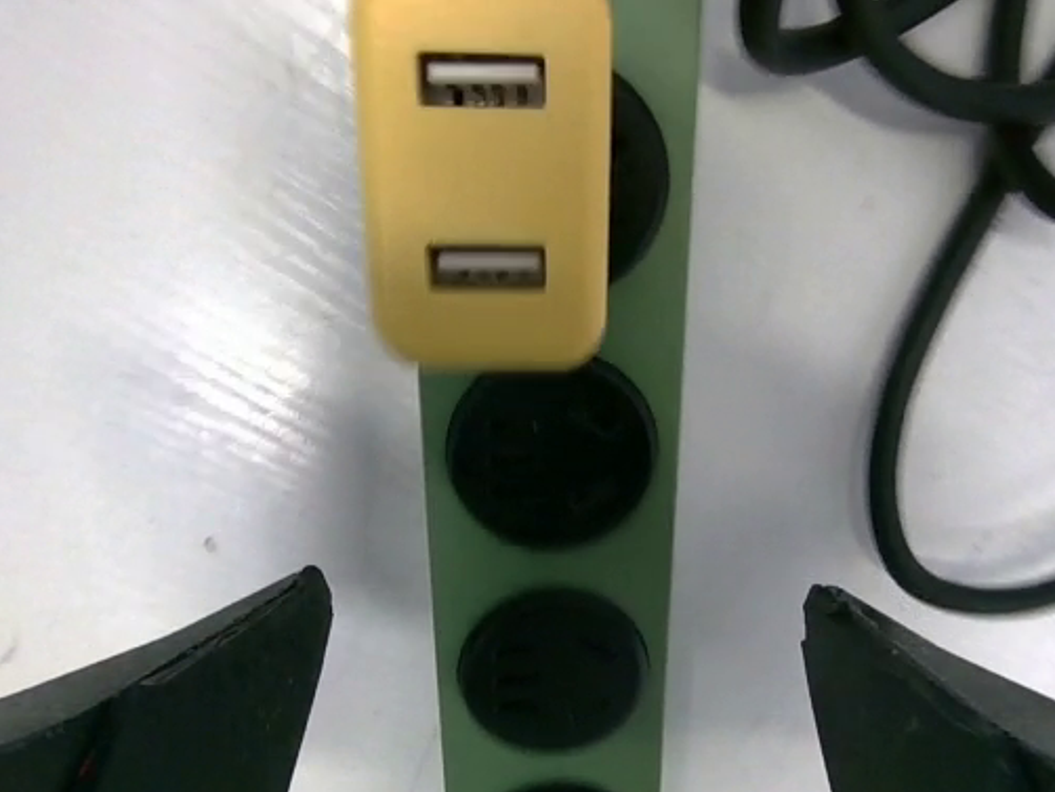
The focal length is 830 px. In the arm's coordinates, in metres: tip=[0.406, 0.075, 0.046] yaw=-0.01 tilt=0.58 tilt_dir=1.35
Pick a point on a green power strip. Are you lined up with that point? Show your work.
Green power strip: at (551, 624)
Where the gripper would land: (563, 591)
Offset right in the image ≈ -0.002 m
Offset up in the image ≈ -0.007 m
Image right, in the arm's axes = (cos(yaw), sin(yaw)) = (cos(-0.01), sin(-0.01)) = (1.000, -0.010)
Image up, in the arm's axes = (-sin(yaw), cos(yaw)) = (0.010, 1.000)
Move = offset right × image right + offset up × image up = -0.002 × (1.000, -0.010) + (-0.007) × (0.010, 1.000) = (-0.002, -0.007) m
New position = tip + move = (0.406, 0.075) + (-0.002, -0.007) = (0.404, 0.068) m
Length of the move = √((-0.002)² + (-0.007)²) = 0.007 m
Lined up (within 0.02 m)? 0.007 < 0.02, so yes
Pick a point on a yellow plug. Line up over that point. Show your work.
Yellow plug: at (482, 179)
Where the gripper would land: (563, 591)
Offset right in the image ≈ -0.012 m
Offset up in the image ≈ 0.068 m
Image right, in the arm's axes = (cos(yaw), sin(yaw)) = (cos(-0.01), sin(-0.01)) = (1.000, -0.010)
Image up, in the arm's axes = (-sin(yaw), cos(yaw)) = (0.010, 1.000)
Move = offset right × image right + offset up × image up = -0.012 × (1.000, -0.010) + 0.068 × (0.010, 1.000) = (-0.011, 0.068) m
New position = tip + move = (0.406, 0.075) + (-0.011, 0.068) = (0.395, 0.143) m
Length of the move = √((-0.011)² + 0.068²) = 0.069 m
Lined up already (within 0.02 m)? 0.069 ≥ 0.02, so no
